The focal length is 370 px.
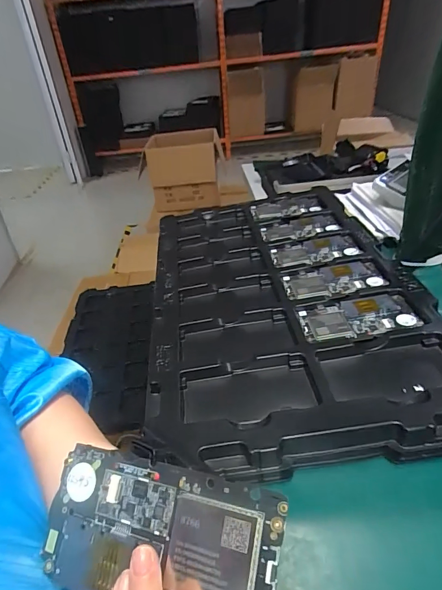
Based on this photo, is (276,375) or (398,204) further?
(398,204)

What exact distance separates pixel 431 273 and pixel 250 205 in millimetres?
336

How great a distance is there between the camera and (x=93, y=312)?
3.420 ft

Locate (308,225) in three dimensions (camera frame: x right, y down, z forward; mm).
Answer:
(145, -110, 640)

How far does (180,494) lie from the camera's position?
0.168m

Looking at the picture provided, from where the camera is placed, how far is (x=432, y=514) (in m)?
0.267

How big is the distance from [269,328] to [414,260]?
0.230 meters

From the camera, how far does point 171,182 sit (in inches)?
76.60

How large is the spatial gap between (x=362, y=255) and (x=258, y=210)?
23.4 cm

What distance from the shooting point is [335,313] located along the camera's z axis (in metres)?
0.441

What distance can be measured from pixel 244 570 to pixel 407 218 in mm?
499

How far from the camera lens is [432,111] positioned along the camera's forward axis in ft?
1.508

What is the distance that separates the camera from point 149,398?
375 mm

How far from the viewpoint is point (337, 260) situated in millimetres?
534

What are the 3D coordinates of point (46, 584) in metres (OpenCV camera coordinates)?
(-0.090, 0.150, 0.173)

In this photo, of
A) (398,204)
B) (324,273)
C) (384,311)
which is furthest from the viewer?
(398,204)

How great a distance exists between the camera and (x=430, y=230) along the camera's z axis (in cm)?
50.4

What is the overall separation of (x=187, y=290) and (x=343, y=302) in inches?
8.11

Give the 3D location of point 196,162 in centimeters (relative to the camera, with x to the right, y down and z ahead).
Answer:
(-12.0, -61.8, 189.0)

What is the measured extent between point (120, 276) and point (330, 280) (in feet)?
2.785

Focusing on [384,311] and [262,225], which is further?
[262,225]

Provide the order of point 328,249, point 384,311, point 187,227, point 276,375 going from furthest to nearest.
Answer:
point 187,227
point 328,249
point 384,311
point 276,375

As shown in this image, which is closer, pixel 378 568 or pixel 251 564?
pixel 251 564
